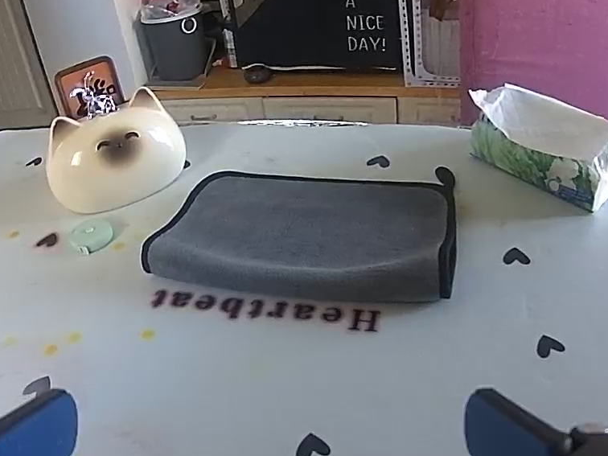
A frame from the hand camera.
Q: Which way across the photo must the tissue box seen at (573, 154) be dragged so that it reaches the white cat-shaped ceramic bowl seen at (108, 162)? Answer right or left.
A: left
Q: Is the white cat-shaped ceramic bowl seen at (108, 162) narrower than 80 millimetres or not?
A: no
